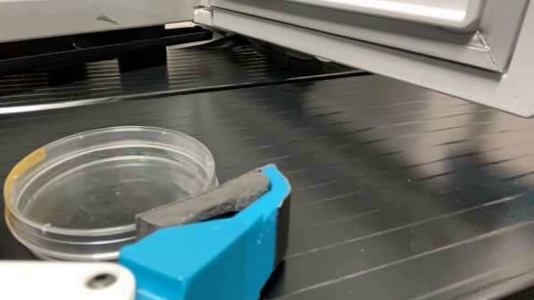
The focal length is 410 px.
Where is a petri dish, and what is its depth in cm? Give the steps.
Position in the image: (83, 166)
Endpoints: (20, 243), (178, 131)
Span in the image = sqrt((178 - 20)**2 + (243 - 131)**2) = 194 px
Real span ~ 10.0 cm
Depth = focal length * real span / span in the image = 410 * 10.0 / 194 = 21.1 cm
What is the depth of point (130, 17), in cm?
42.0
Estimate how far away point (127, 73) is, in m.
0.407
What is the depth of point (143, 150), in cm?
23.7
